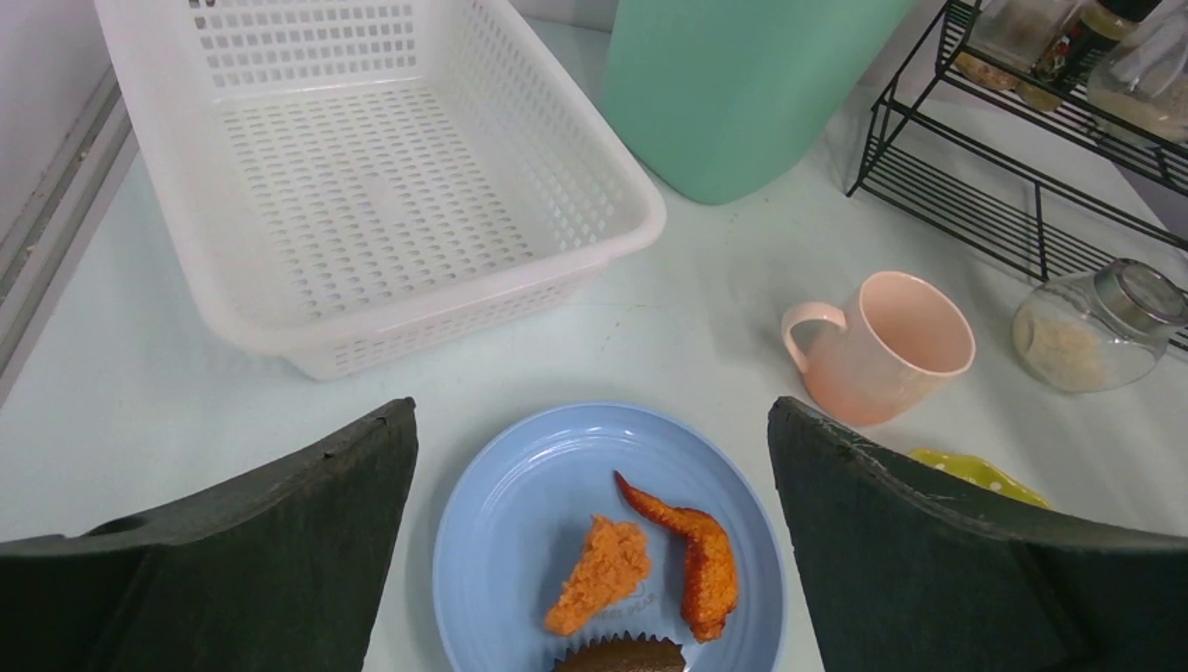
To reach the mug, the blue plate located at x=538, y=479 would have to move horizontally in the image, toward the right.
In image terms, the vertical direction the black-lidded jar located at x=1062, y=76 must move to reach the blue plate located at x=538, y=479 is down.
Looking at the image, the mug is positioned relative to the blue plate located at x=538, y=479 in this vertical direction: up.
